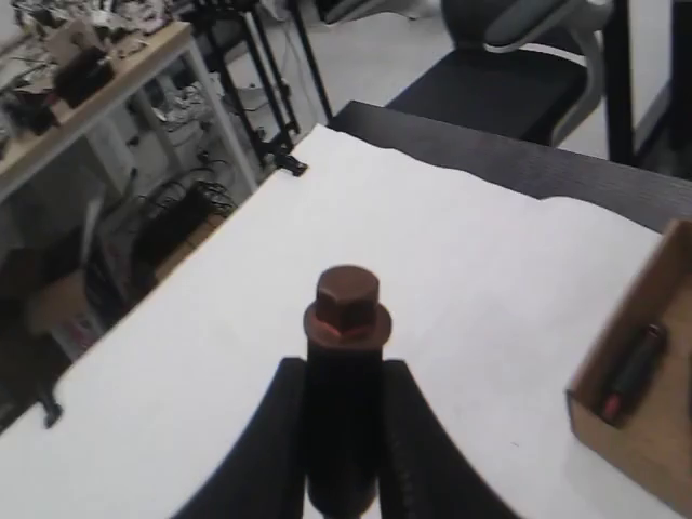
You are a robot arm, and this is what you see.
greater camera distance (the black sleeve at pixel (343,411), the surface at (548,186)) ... the surface at (548,186)
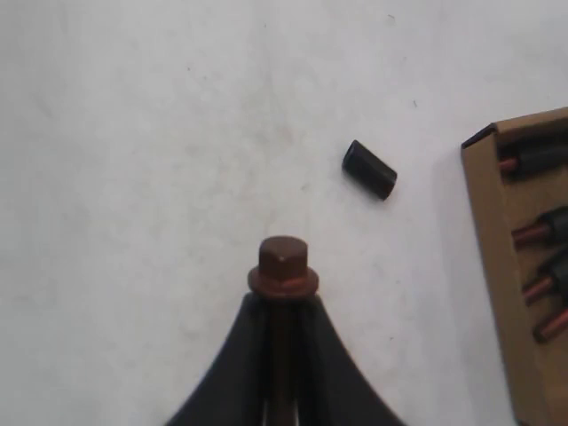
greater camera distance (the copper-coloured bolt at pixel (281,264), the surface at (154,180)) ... the surface at (154,180)
